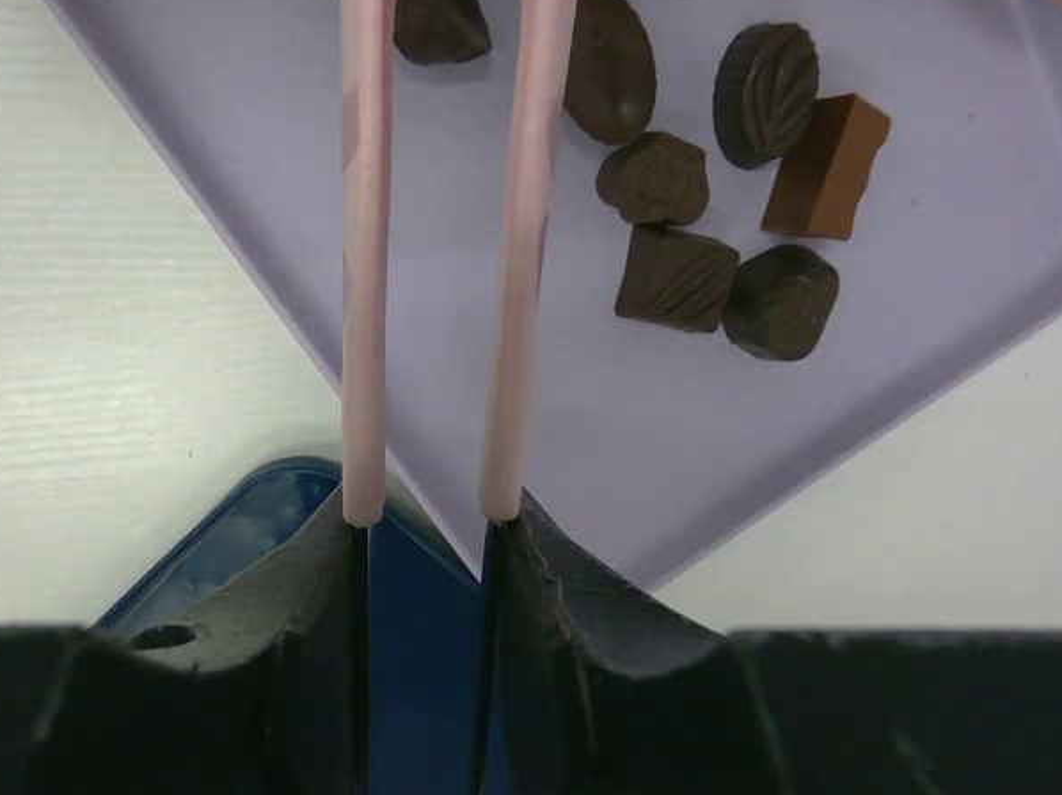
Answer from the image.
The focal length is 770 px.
Operator: Width of the chocolate at (769, 68) please. Report lengths in mm. Digits only.
Robot: 25
Operator: the chocolate at (769, 68) vs the lilac tray, which is further away
Robot: lilac tray
